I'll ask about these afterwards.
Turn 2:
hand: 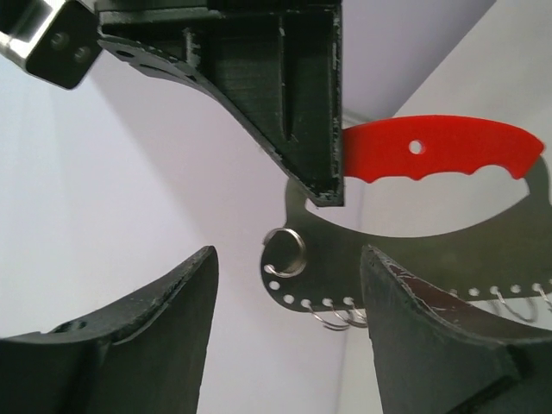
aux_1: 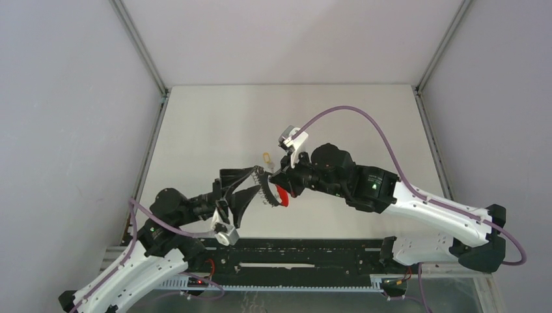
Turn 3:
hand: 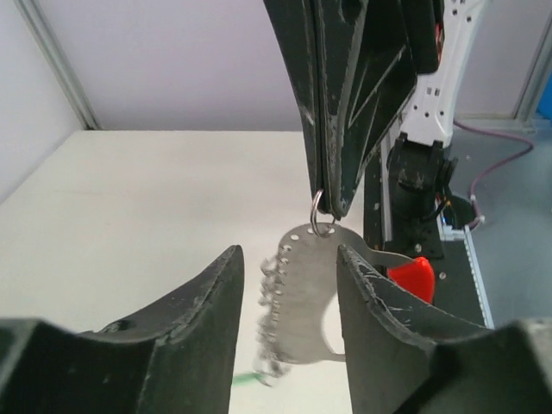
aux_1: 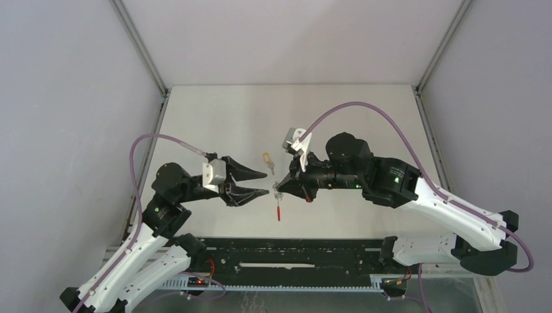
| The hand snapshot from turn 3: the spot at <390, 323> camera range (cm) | 7 |
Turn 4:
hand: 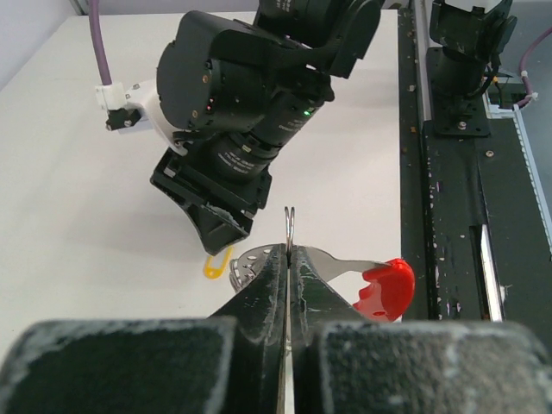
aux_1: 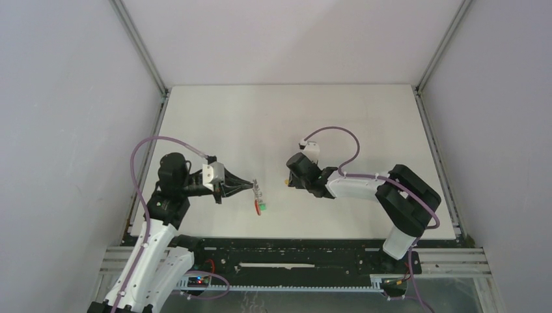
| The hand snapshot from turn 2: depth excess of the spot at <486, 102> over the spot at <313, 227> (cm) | 41 |
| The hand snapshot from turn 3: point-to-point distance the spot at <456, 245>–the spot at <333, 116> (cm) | 48 |
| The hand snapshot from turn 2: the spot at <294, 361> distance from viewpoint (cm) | 76 |
